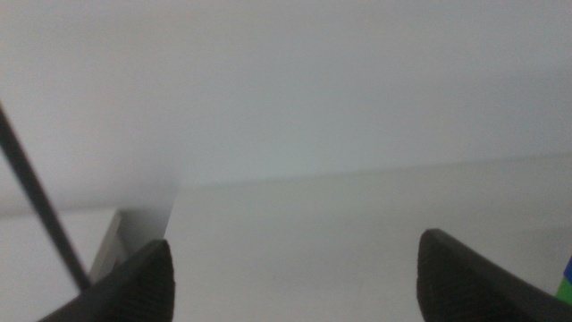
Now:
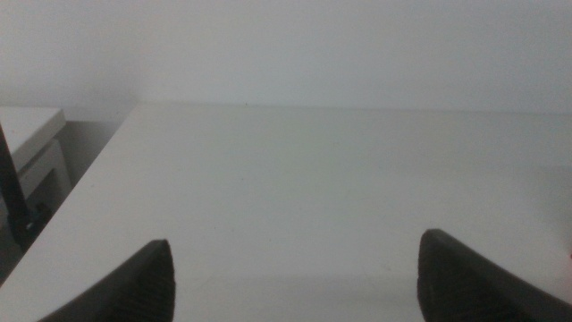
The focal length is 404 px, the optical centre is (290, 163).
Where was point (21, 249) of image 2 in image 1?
out of view
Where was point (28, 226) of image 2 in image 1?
out of view
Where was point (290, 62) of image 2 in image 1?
[304, 146]
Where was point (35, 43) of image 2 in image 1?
[87, 162]
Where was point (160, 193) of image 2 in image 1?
[217, 304]
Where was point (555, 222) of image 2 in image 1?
hidden
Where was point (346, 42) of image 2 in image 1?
[351, 125]
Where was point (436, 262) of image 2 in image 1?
on the gripper
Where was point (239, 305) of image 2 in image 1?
out of view
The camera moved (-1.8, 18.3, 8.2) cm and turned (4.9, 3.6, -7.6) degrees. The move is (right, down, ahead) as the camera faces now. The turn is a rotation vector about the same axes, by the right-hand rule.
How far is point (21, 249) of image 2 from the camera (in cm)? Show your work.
Match in image 1: out of view, so can't triangulate
Estimated depth ≈ 44.0 cm
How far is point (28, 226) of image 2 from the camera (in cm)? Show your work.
Match in image 1: out of view, so can't triangulate
Estimated depth ≈ 44.3 cm
